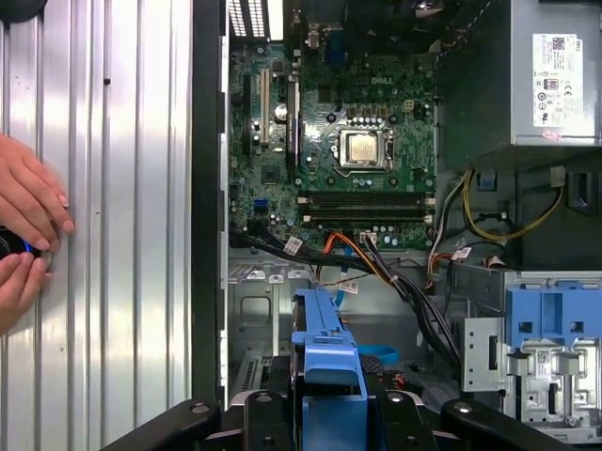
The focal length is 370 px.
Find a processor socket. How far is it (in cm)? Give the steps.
Pixel: (362, 154)
Edge pixels: (339, 150), (385, 150)
Size in pixels = 385 - 339 = 46 px
True size ≈ 5.6 cm
Distance from the camera = focal length · true size / size in pixels = 370 · 5.6 / 46 = 45.0 cm
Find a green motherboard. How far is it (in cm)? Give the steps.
Pixel: (333, 154)
Edge pixels: (329, 231), (335, 61)
Size in pixels = √((335 - 329)² + (231 - 61)²) = 170 px
True size ≈ 20.4 cm
Distance from the camera = focal length · true size / size in pixels = 370 · 20.4 / 170 = 44.4 cm
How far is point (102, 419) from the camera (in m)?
0.453
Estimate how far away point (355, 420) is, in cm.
11.2
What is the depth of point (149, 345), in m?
0.455
